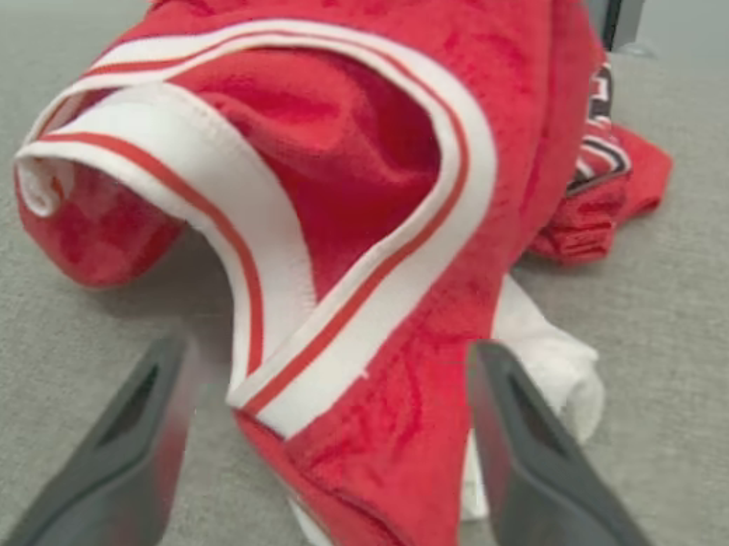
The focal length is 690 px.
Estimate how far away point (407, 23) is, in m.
0.162
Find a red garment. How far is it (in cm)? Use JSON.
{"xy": [332, 108], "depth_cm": 15.1}
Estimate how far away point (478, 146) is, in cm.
14.8
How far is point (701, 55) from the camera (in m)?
0.596
